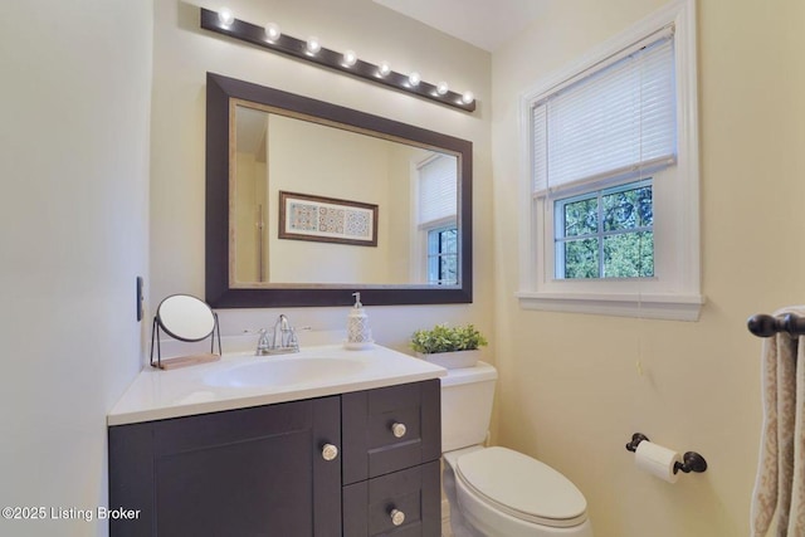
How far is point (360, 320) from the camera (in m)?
1.446
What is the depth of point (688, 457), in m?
1.161
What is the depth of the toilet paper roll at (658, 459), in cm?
119.4
